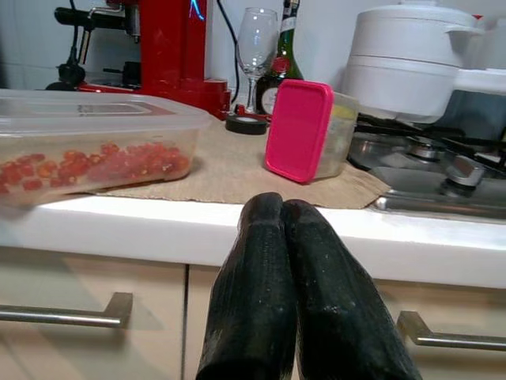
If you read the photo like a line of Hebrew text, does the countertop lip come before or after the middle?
before

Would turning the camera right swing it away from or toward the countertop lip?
toward

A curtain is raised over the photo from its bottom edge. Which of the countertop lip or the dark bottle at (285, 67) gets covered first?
the countertop lip

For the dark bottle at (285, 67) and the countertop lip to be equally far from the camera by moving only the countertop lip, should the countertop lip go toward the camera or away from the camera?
away from the camera

